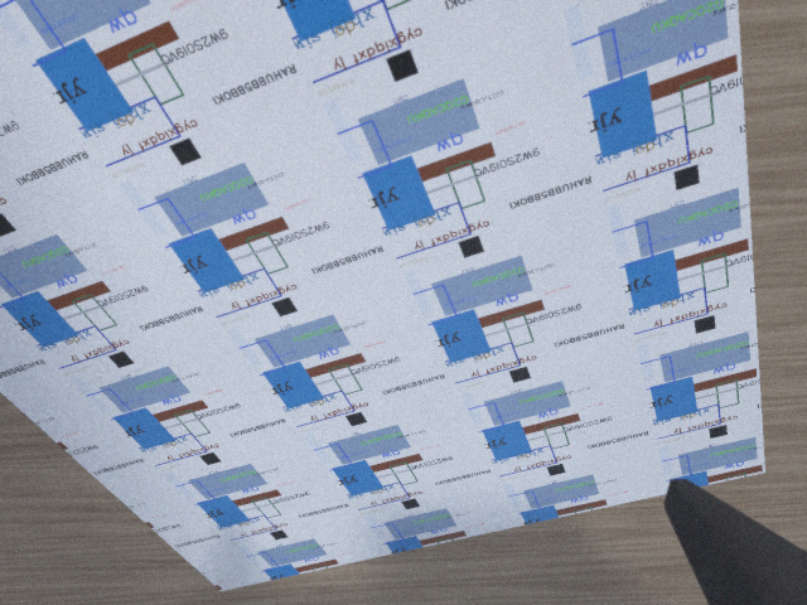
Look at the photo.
In which direction and by how much should the end effector translate sideways to align with the spot at pixel (652, 5)? No need to be exact. Tell me briefly.
Maybe 6cm to the right.

In which direction and by how much should the end effector translate sideways to align with the spot at pixel (622, 169)? No need to be exact. Tell me briefly.
Maybe 7cm to the right.

Are my fingertips within 4cm of the spot at pixel (430, 256)?
no

Estimate the vertical offset, in the gripper's own frame, from the end-effector axis to the spot at pixel (652, 5). No need to be exact. Tell me briefly.
I'd say 6cm up.

